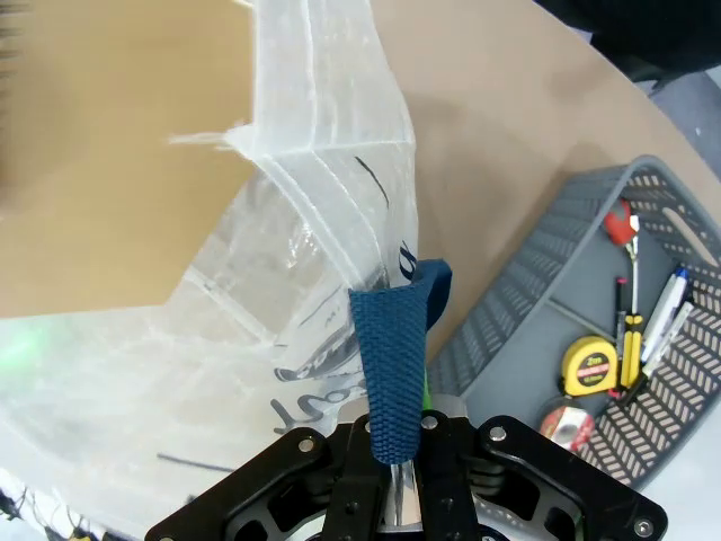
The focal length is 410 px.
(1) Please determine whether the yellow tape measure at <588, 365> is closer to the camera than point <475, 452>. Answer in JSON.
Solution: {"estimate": false}
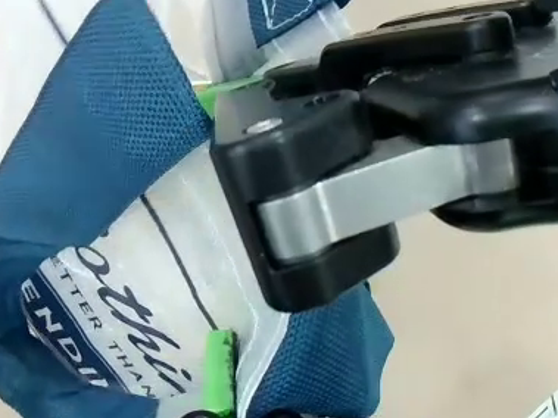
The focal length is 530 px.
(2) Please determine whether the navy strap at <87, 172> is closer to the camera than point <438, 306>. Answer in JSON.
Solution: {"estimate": true}
